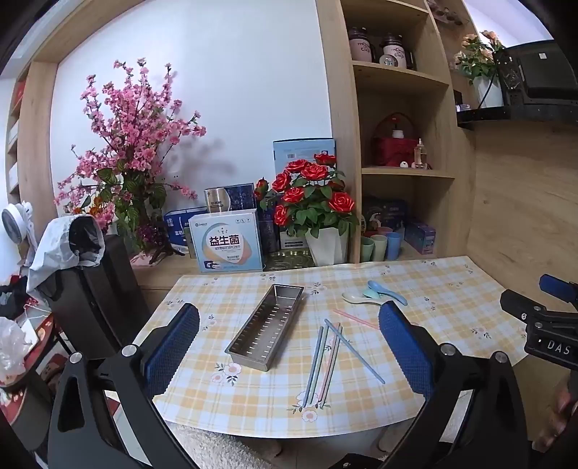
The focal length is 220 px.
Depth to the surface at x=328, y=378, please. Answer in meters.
0.373 metres.
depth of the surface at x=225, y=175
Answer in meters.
1.048 metres.
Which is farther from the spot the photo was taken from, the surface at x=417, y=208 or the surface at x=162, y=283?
The surface at x=417, y=208.
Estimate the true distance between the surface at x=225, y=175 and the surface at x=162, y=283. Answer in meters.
0.597 metres.
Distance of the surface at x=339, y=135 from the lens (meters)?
0.824 metres.
